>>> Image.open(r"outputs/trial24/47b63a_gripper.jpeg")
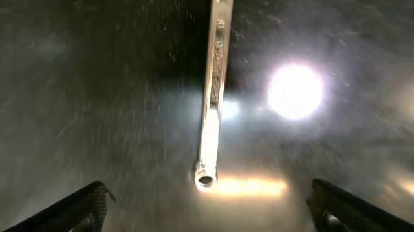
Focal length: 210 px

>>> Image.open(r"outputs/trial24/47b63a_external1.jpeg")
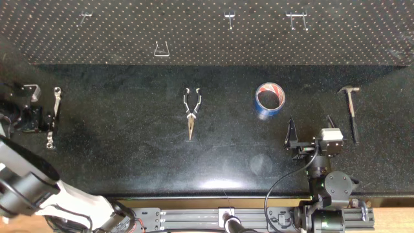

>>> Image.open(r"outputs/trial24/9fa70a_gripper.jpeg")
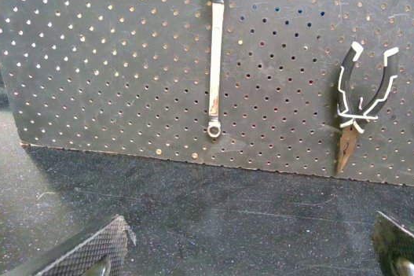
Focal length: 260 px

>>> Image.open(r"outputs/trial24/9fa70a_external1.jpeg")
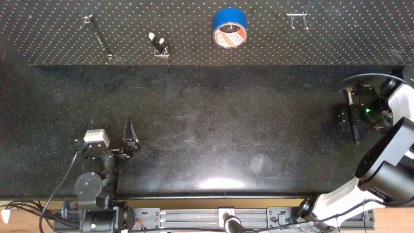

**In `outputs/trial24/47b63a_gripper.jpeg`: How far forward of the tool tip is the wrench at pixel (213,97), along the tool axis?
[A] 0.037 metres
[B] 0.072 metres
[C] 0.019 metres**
B

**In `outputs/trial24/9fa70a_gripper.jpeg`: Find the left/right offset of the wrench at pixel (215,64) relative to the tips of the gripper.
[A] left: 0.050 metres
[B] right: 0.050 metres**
A

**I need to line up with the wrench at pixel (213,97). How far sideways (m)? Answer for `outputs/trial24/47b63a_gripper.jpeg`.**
right: 0.003 metres

